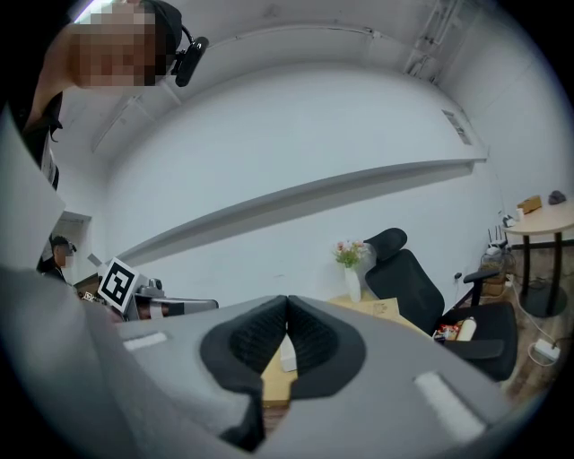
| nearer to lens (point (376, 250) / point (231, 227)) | Point (376, 250) |
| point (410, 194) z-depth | 90.0 cm |
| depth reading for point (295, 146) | 82.3 cm |
